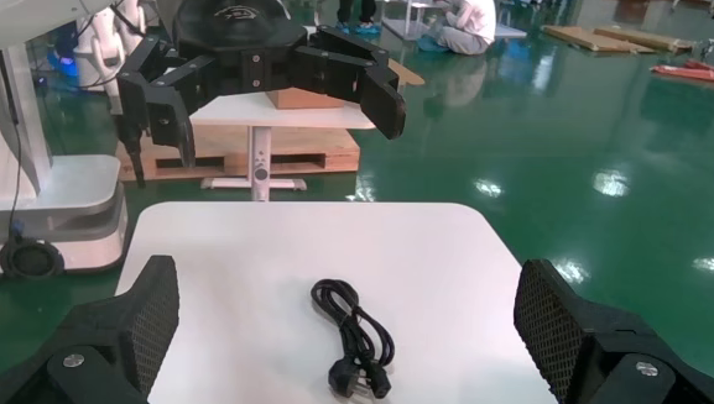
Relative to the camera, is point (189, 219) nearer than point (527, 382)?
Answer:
No
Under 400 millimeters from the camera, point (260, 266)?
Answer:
No
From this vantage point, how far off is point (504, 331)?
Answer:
681 millimeters
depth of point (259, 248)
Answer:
825 millimeters
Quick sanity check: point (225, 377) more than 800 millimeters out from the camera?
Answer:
No
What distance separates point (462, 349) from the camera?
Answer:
651 millimeters
